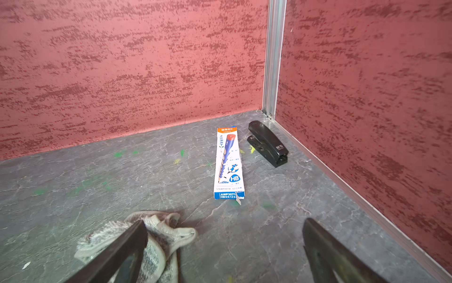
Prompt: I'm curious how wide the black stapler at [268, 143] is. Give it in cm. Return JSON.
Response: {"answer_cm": 4.8}

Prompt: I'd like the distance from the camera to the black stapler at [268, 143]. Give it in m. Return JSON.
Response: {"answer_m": 0.321}

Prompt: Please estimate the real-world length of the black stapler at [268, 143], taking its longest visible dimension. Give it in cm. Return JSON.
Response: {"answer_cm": 10.6}

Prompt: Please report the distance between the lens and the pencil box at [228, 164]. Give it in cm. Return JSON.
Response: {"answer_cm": 30.4}

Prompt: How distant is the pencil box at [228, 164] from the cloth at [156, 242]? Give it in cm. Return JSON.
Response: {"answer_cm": 16.4}

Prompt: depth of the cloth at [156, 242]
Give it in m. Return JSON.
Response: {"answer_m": 0.181}

